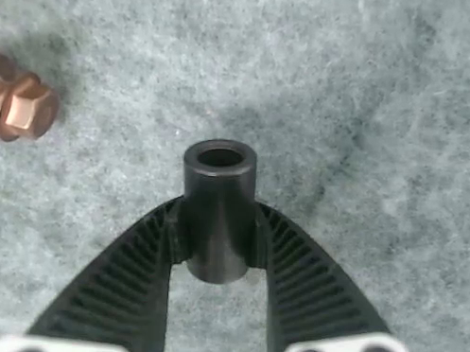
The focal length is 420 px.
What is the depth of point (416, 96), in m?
0.134
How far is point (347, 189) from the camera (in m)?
0.136
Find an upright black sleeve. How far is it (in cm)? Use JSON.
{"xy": [218, 202], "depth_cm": 10.7}
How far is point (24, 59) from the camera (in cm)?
12.7
